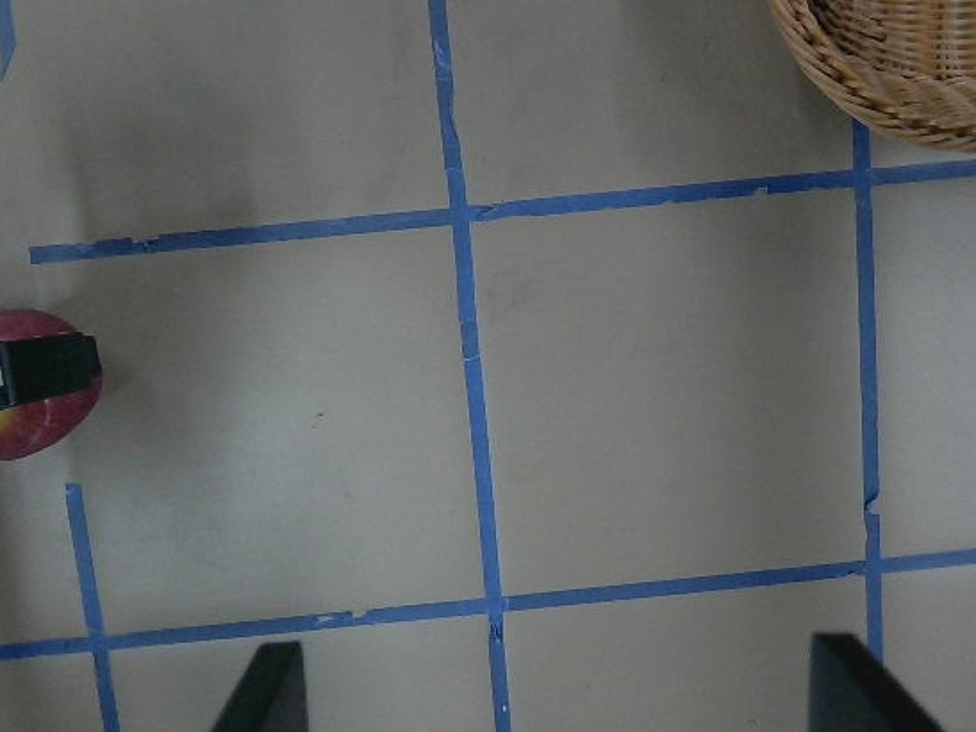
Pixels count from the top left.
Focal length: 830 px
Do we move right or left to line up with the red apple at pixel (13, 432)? Left.
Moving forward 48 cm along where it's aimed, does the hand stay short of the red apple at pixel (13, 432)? Nope.
